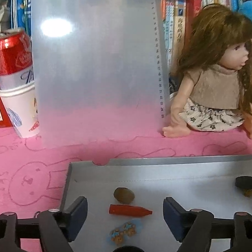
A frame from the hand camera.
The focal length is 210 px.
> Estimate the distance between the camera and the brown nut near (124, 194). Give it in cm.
23.1cm.
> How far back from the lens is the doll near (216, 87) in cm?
33.4cm.
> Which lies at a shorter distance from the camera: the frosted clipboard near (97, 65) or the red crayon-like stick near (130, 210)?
The red crayon-like stick.
